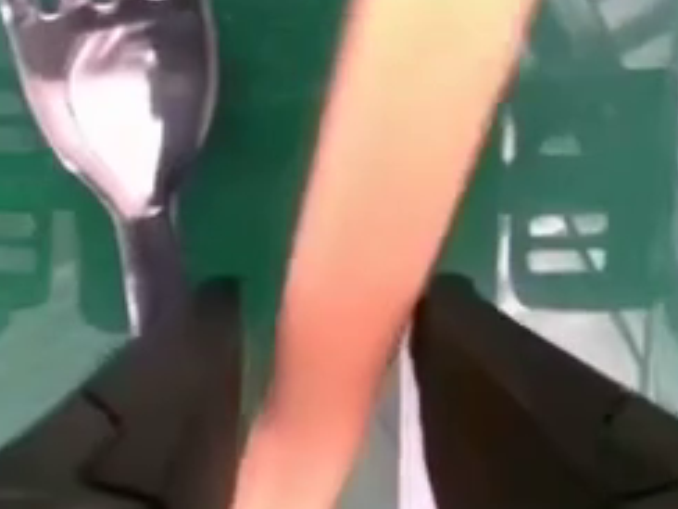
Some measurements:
Operator: Please give distance of the silver-tined fork at pixel (x=123, y=98) from the tan fork handle at pixel (x=457, y=76). Give it in inches.
Robot: roughly 1.3 inches
Operator: Estimate the distance between the camera and the tan fork handle at pixel (x=457, y=76). Give it in inches.
Robot: roughly 3.4 inches
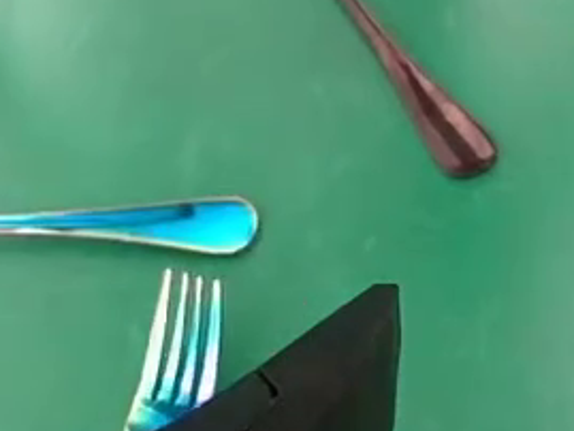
Operator: Please give distance of point (x=417, y=105) from the blue fork at pixel (x=11, y=220). Give it in inches.
Robot: roughly 5.8 inches
Operator: Estimate the distance between the camera and point (x=120, y=327). Give it in inches.
Robot: roughly 9.2 inches
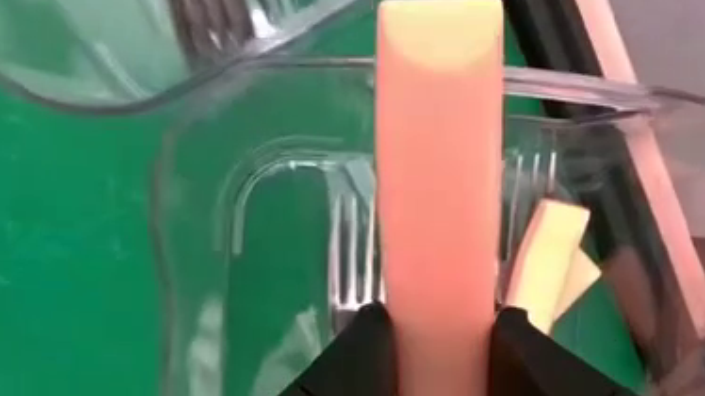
Operator: Please give distance of point (x=366, y=240) from the cream-handled fork at pixel (x=438, y=153). Give it in inches.
Robot: roughly 6.3 inches
Operator: Estimate the distance between the camera and the cream-handled fork at pixel (x=438, y=153). Give it in inches.
Robot: roughly 3.5 inches
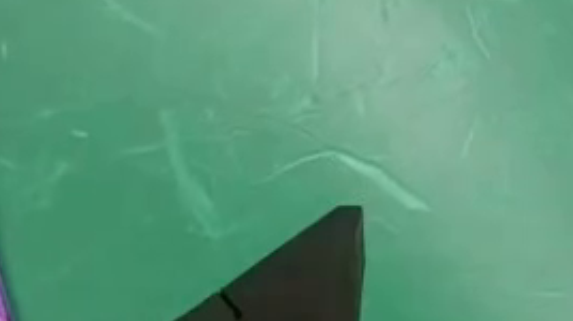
Operator: Please give distance of point (x=388, y=52) from point (x=67, y=245). Give it in inches.
Robot: roughly 4.4 inches
Operator: Estimate the distance between the camera and point (x=71, y=311). Give it in inches.
Robot: roughly 8.6 inches
